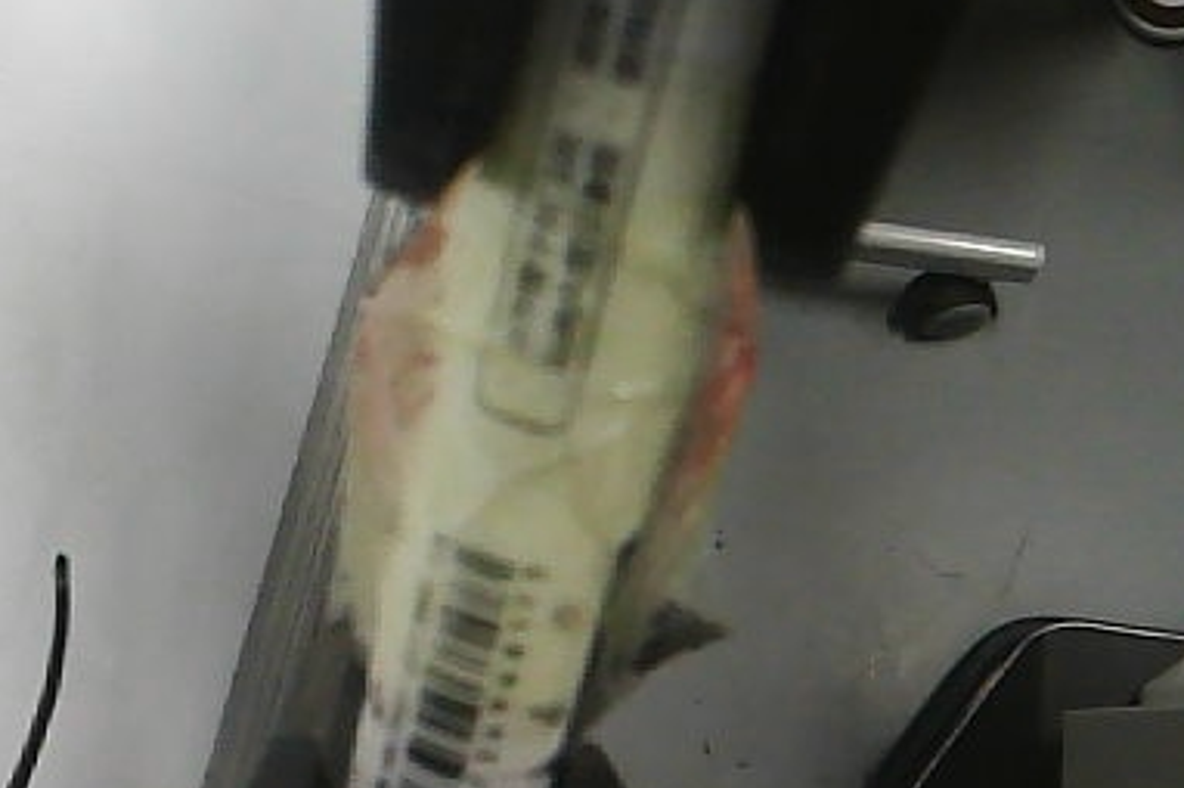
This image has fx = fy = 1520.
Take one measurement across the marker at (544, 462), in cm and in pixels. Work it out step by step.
True size ≈ 2.4 cm
Opposite edges: (351, 405), (705, 510)
Apparent size = √((705 - 351)² + (510 - 405)²) = 369 px
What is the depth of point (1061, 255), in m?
1.183
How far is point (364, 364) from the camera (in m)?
0.097
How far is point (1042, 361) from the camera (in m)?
1.156
